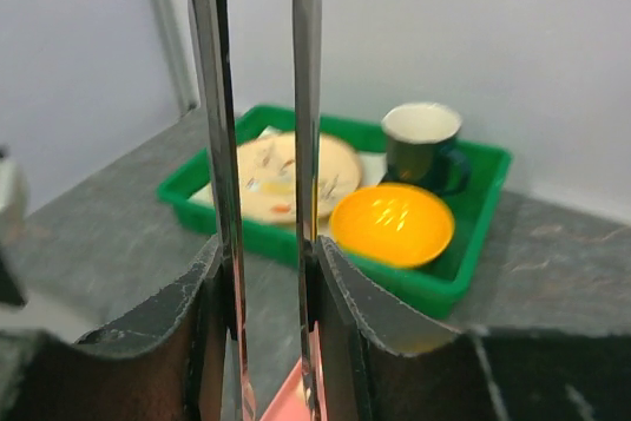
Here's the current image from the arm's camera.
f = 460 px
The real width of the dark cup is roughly 7 centimetres.
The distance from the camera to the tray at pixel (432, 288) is 40 centimetres.
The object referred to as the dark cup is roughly 11 centimetres long.
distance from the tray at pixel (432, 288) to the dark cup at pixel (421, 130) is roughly 21 centimetres
